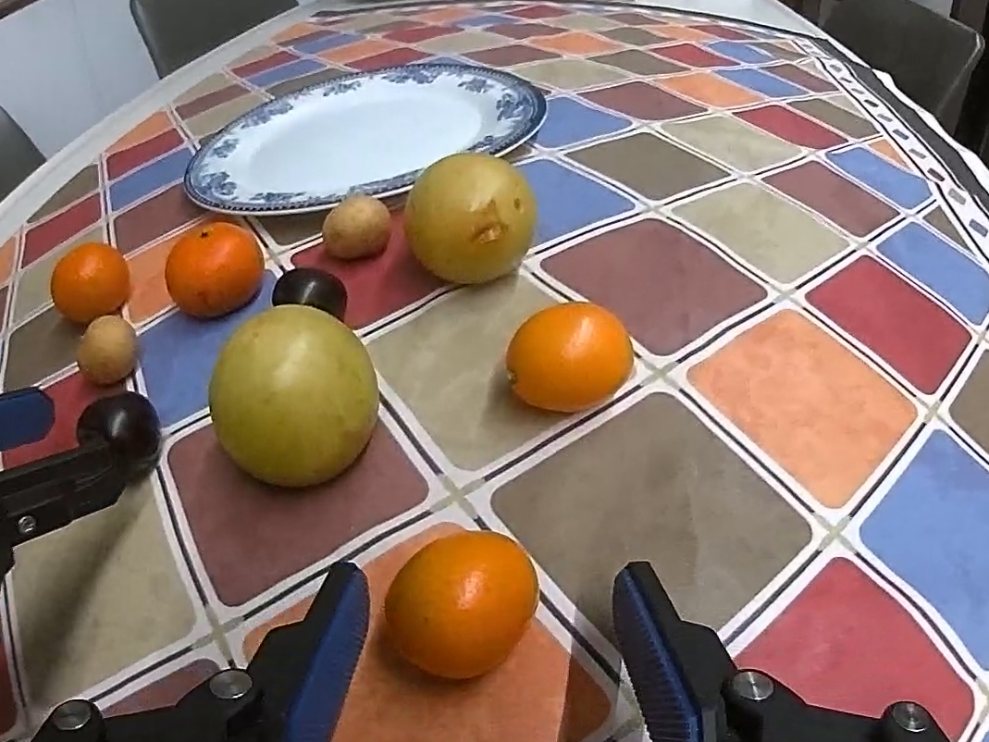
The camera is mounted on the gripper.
The breadth of the orange located at [459, 604] is about 1 in.
When the small tan round fruit located at [109, 346] and the orange located at [459, 604] are compared by camera distance, the farther is the small tan round fruit.
Out of the green fruit located at [294, 388] and the plate located at [361, 132], closest to the camera is the green fruit.
